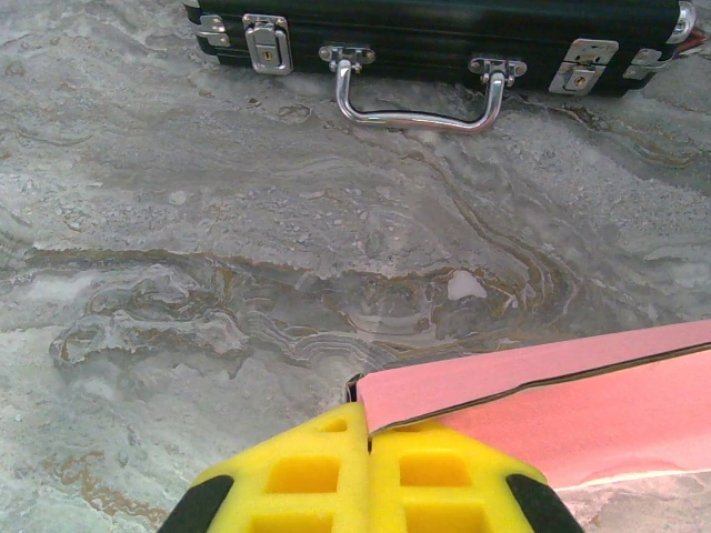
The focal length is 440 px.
Operator: What's the camera's distance to the point at (x=627, y=83)?
Robot: 27.6 cm
Operator: What's the camera's distance to the point at (x=416, y=471)?
Robot: 7.1 cm
Operator: What's the camera's distance to the point at (x=178, y=62)?
Robot: 30.8 cm
Operator: What's the camera's distance to the point at (x=382, y=259)?
Robot: 25.2 cm
Operator: What's the camera's distance to the point at (x=69, y=34)?
Robot: 31.7 cm
